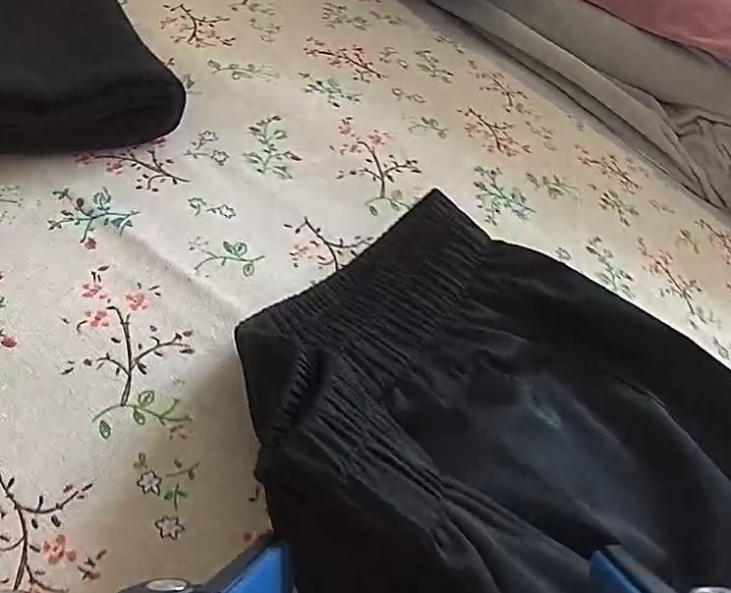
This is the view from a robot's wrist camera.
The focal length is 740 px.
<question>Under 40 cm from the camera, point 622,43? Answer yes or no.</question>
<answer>no</answer>
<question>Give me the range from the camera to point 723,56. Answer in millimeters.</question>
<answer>572</answer>
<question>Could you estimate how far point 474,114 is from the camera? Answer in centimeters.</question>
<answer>50.6</answer>
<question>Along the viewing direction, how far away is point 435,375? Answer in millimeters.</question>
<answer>300</answer>
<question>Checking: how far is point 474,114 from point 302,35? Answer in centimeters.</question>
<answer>13.4</answer>
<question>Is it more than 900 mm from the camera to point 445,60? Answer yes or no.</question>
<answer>no</answer>
